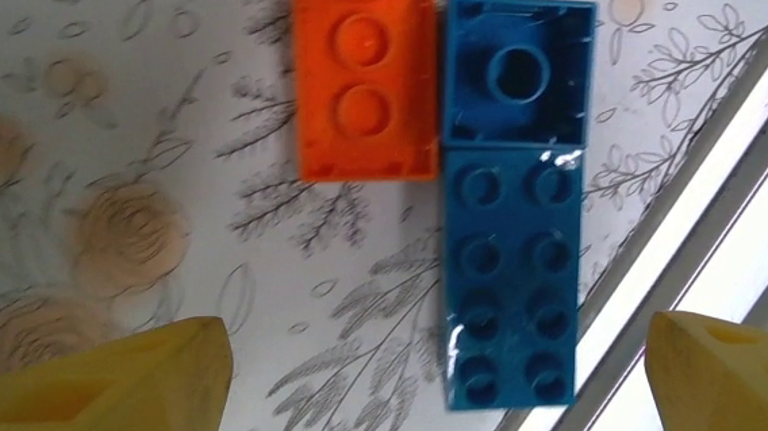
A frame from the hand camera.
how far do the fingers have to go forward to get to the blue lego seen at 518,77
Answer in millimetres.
41 mm.
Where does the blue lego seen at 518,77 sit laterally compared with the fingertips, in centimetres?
Right: 2 cm.
